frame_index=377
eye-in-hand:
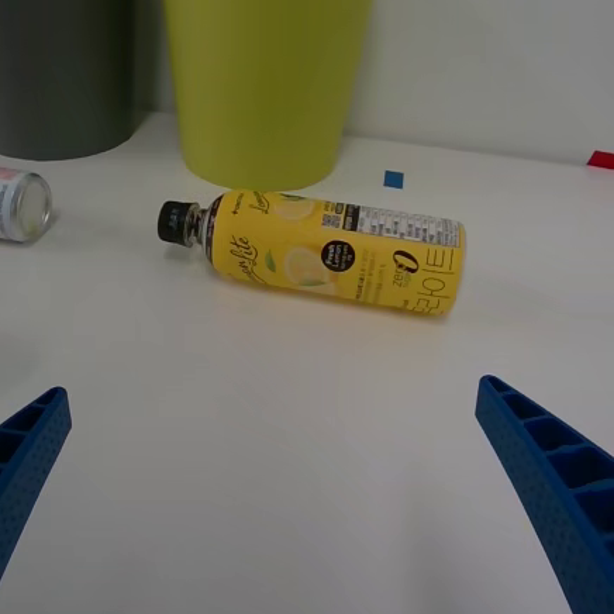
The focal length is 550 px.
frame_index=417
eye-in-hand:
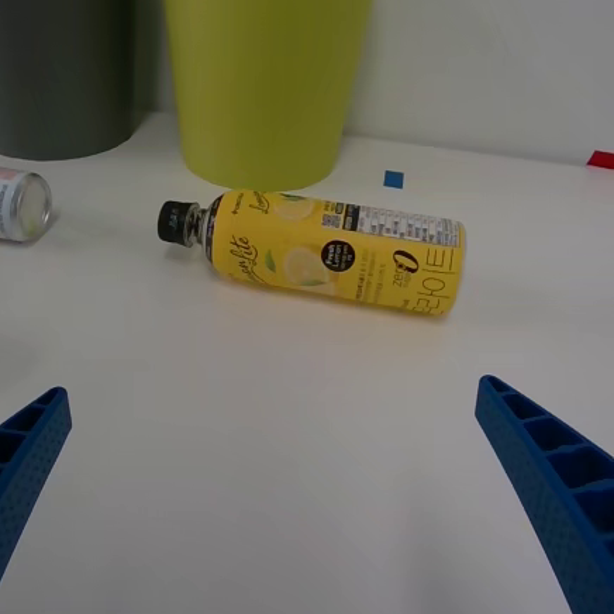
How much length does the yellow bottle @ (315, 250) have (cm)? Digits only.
20.4

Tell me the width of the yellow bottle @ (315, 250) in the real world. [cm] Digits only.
6.3

